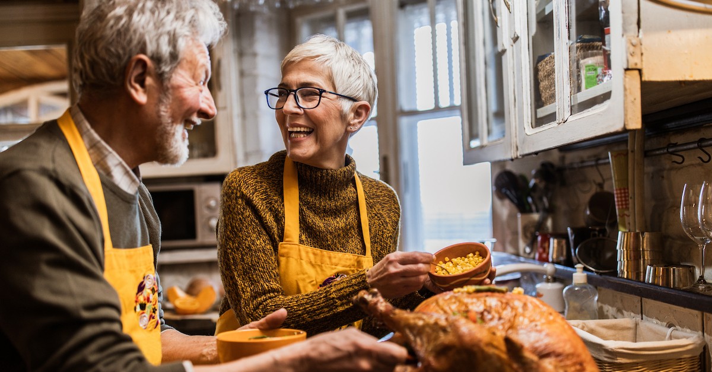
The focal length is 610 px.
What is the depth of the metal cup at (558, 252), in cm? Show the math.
Endpoints: (558, 236), (558, 264)
Real size: about 10.0 cm
Size in pixels = 264 - 236 = 28 px
Depth = focal length * real size / size in pixels = 610 * 10.0 / 28 = 217.9 cm
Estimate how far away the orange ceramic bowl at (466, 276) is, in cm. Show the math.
Endpoints: (431, 267), (492, 267)
Real size: about 12.0 cm
Size in pixels = 492 - 431 = 61 px
Depth = focal length * real size / size in pixels = 610 * 12.0 / 61 = 120.0 cm
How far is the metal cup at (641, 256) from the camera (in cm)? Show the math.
Endpoints: (639, 231), (640, 281)
Real size: about 14.1 cm
Size in pixels = sqrt((640 - 639)^2 + (281 - 231)^2) = 50 px
Depth = focal length * real size / size in pixels = 610 * 14.1 / 50 = 172.0 cm
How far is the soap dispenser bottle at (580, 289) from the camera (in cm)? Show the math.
Endpoints: (579, 263), (579, 320)
Real size: about 17.2 cm
Size in pixels = 320 - 263 = 57 px
Depth = focal length * real size / size in pixels = 610 * 17.2 / 57 = 184.1 cm
